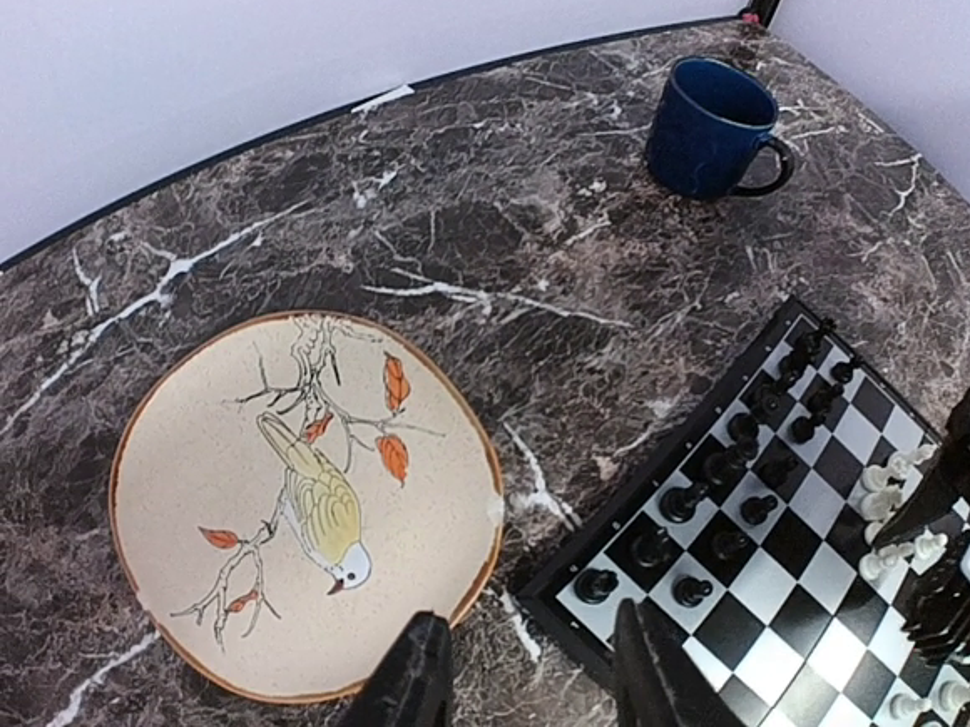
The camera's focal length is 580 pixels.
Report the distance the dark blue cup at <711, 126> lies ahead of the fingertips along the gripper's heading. around 33.7 centimeters
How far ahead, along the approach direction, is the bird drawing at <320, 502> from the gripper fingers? around 14.5 centimeters
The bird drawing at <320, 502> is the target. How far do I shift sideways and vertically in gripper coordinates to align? 10.3 centimeters left, 10.0 centimeters down
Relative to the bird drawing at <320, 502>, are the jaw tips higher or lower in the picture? lower
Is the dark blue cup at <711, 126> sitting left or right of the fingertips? right
